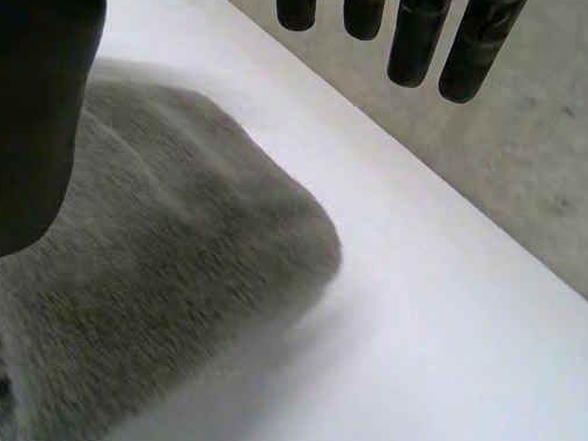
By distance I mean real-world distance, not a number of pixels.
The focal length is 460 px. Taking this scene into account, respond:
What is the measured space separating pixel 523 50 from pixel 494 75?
0.045 metres

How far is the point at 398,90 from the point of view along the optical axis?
2.264 feet

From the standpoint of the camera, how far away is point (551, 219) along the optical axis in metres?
0.603

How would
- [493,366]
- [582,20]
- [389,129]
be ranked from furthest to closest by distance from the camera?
[389,129], [582,20], [493,366]

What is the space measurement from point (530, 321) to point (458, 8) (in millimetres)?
420

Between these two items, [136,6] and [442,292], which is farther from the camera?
[136,6]

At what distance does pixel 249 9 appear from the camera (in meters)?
0.822

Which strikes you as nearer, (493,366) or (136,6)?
(493,366)

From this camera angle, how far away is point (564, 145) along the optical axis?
1.899 feet

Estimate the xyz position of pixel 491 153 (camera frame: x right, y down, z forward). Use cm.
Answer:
(27.0, -9.3, 63.1)

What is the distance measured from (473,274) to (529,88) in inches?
10.92

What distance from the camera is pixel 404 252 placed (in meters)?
0.436

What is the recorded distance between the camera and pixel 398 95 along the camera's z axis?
2.269ft

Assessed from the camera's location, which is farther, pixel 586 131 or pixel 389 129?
pixel 389 129

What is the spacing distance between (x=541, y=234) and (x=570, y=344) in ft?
0.607

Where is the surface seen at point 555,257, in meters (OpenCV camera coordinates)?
(0.340, 0.048, 0.608)

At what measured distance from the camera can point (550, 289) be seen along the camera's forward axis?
0.561 metres

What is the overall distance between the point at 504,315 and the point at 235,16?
0.642m

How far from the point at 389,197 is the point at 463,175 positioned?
0.195 metres

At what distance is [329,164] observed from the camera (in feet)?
1.666

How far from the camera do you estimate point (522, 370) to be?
1.262 feet

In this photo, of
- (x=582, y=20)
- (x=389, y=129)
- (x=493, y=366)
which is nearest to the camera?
(x=493, y=366)

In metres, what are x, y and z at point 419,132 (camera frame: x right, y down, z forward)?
(0.187, -0.132, 0.684)
